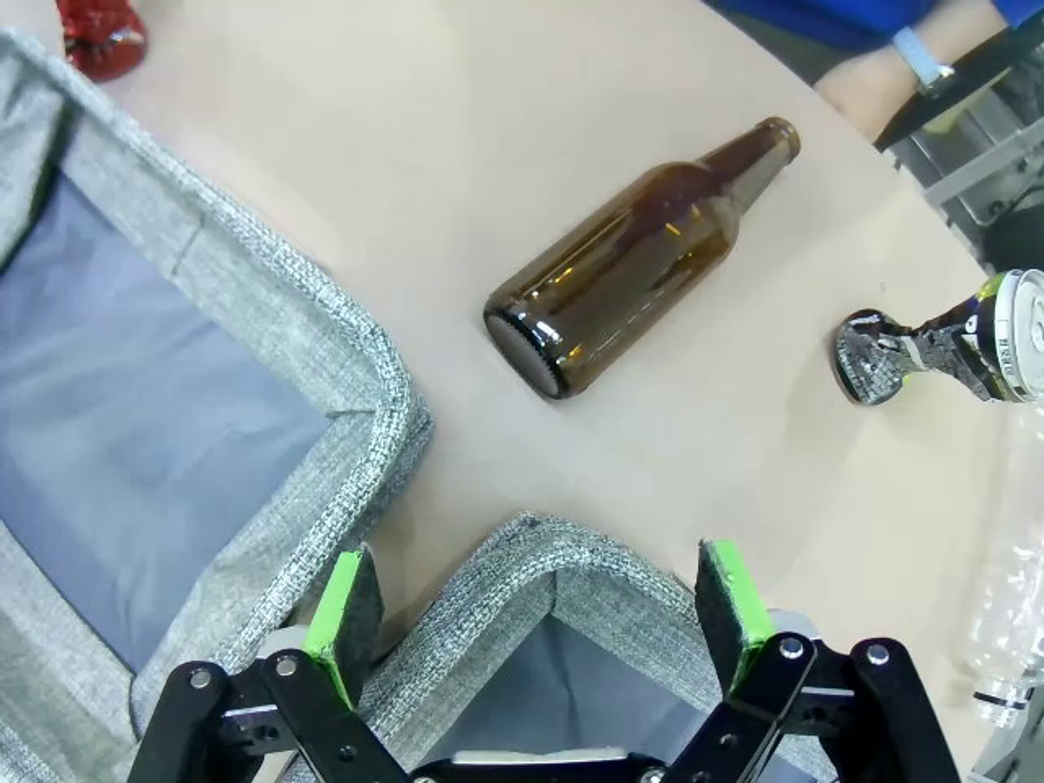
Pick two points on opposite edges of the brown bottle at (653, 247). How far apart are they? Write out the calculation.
Physical span ≈ 5.1 cm
Edges: (610, 201), (691, 287)
Apparent span = √((691 - 610)² + (287 - 201)²) = 118 px
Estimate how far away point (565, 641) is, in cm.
24.1
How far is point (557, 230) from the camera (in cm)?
28.1
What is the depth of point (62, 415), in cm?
22.6
